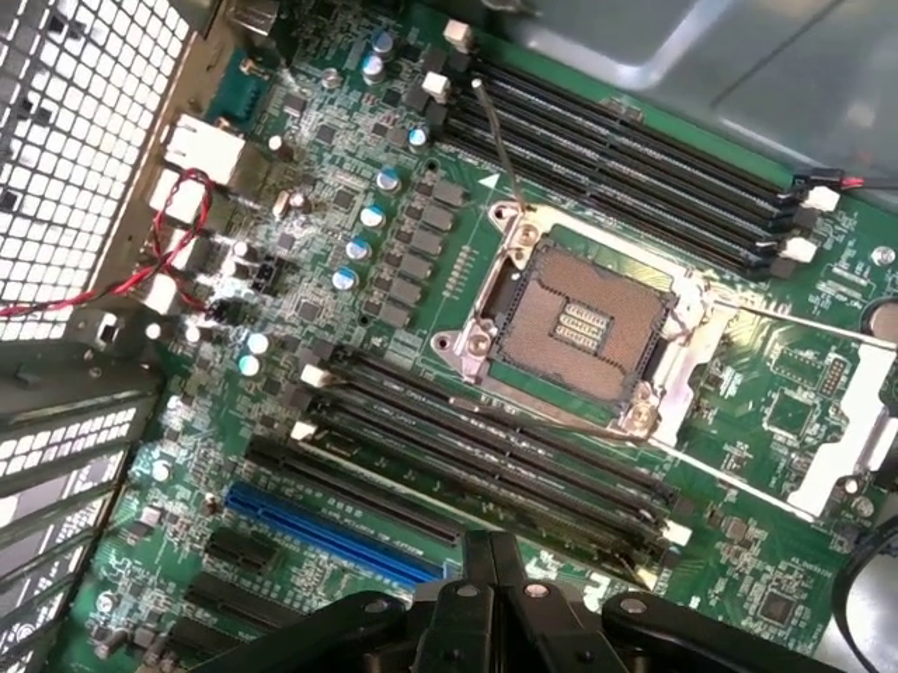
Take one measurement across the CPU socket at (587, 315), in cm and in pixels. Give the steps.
Physical span ≈ 7.7 cm
Opposite edges: (543, 415), (622, 237)
Apparent span = √((622 − 543)² + (415 − 237)²) = 195 px
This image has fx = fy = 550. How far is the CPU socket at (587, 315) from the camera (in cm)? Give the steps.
Distance = focal length × physical span / apparent span = 550 × 7.7 / 195 = 21.7 cm
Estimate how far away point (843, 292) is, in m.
0.22
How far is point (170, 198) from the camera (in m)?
0.19
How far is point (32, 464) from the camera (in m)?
0.16
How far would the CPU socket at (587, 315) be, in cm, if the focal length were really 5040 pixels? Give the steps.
Distance = focal length × physical span / apparent span = 5040 × 7.7 / 195 = 199.0 cm
